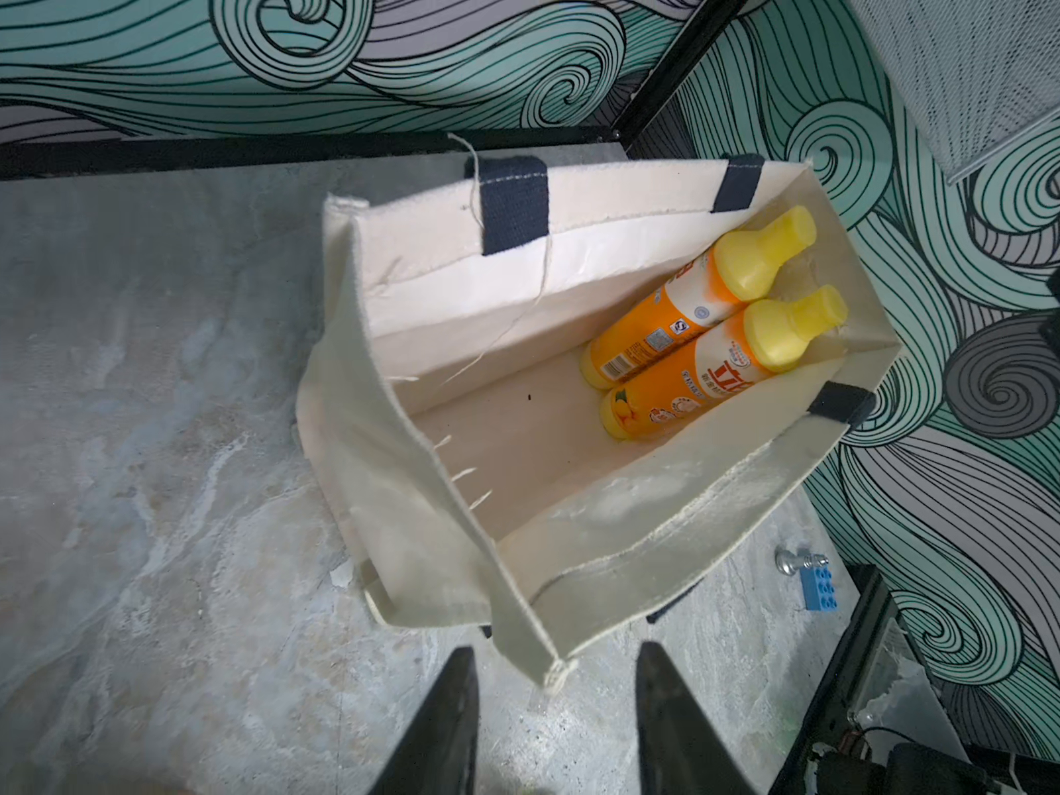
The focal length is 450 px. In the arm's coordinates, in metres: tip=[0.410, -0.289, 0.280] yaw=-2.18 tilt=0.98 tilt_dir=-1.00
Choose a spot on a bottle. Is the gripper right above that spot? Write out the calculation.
Bottle: pixel (725, 279)
Where the gripper would land: (363, 625)
Error right in the picture ≈ 0.187 m
Error up in the picture ≈ 0.217 m
Picture right, in the arm's axes = (cos(yaw), sin(yaw)) = (cos(-2.18), sin(-2.18)) = (-0.572, -0.820)
Picture up, in the arm's axes = (-sin(yaw), cos(yaw)) = (0.820, -0.572)
Move = error right × picture right + error up × picture up = 0.187 × (-0.572, -0.820) + 0.217 × (0.820, -0.572) = (0.071, -0.277) m
Target = tip + move = (0.410, -0.289) + (0.071, -0.277) = (0.481, -0.566) m
Distance to move = √(0.071² + (-0.277)²) = 0.286 m
Lined up (within 0.02 m)? 0.286 ≥ 0.02, so no
